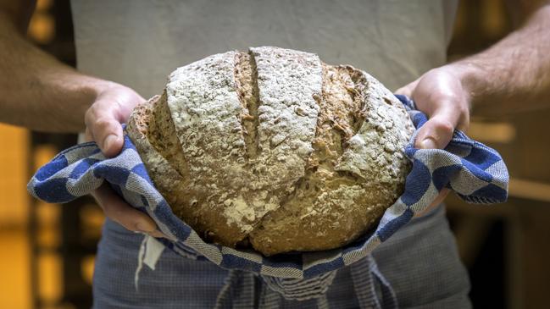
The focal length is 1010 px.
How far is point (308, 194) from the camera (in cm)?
97.8
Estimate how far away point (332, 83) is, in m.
1.06
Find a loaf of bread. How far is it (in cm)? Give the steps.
Pixel: (275, 148)
Opposite edges: (127, 130), (409, 166)
Apparent size = √((409 - 127)² + (166 - 130)²) = 284 px
True size ≈ 28.0 cm
Distance from the camera = focal length · true size / apparent size = 1010 · 28.0 / 284 = 99.6 cm
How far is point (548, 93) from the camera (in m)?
1.27
